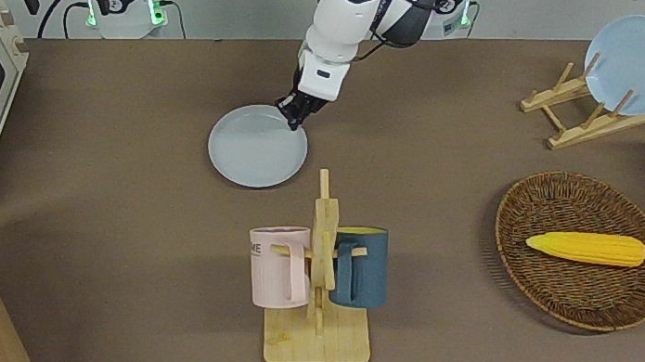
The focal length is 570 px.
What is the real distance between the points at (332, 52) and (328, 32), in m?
0.041
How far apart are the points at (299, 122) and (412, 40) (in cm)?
27.5
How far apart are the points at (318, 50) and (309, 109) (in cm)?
17.6
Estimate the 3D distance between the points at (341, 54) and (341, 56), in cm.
0.3
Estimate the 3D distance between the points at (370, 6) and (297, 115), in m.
0.287
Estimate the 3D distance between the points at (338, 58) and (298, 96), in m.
0.127
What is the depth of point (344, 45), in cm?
87.9
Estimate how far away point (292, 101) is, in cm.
100.7
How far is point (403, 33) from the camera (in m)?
0.914
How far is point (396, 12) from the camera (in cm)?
90.3
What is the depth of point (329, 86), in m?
0.908
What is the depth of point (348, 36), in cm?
86.3
